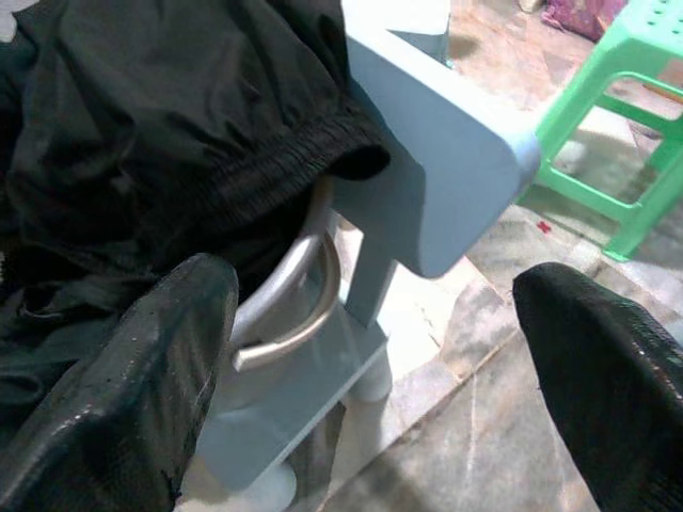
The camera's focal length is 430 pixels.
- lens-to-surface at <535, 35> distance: 52.5 in
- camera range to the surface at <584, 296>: 3.1 in
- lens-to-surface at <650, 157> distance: 42.1 in
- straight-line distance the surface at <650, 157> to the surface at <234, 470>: 46.0 in
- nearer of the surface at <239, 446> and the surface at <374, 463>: the surface at <239, 446>
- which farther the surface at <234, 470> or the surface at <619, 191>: the surface at <619, 191>
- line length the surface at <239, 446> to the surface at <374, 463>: 12.7 in
